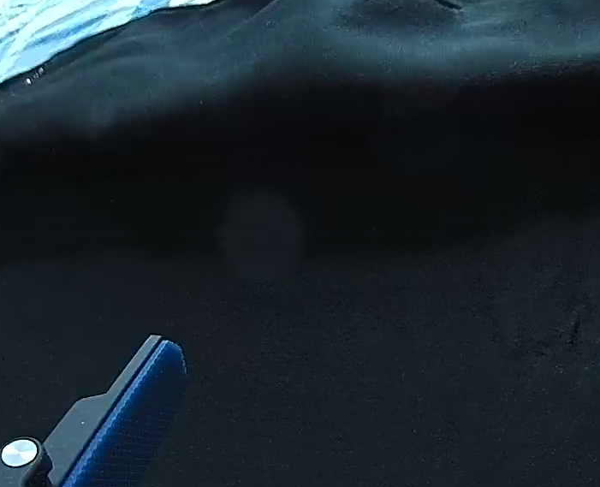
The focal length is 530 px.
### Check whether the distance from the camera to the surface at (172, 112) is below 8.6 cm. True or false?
False

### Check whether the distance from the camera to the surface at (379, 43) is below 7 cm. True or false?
False

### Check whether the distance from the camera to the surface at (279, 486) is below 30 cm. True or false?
True

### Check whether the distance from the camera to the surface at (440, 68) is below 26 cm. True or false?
True

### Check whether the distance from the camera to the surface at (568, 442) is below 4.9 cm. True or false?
False

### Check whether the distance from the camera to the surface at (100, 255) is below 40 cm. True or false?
True

